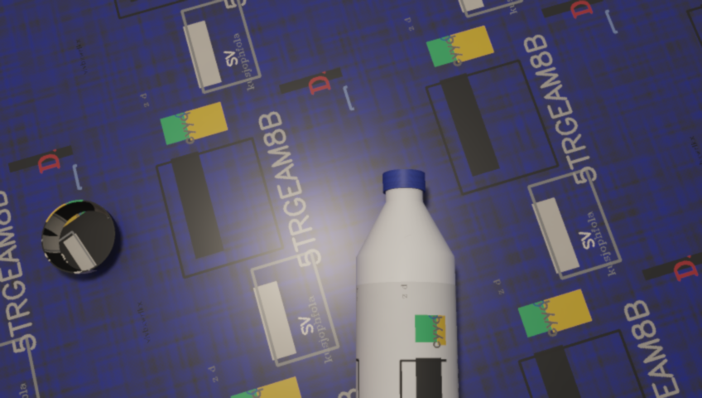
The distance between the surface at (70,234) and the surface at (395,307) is 25.4 cm.
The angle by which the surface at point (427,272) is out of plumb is 68 degrees.
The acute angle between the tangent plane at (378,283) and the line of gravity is 56 degrees.
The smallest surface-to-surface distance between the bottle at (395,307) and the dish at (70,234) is 17.4 cm.
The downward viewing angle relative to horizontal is 78 degrees.
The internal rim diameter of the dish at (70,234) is 5.1 cm.
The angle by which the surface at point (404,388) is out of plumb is 84 degrees.
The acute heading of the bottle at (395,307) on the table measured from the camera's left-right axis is 90 degrees.
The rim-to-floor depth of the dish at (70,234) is 2.0 cm.
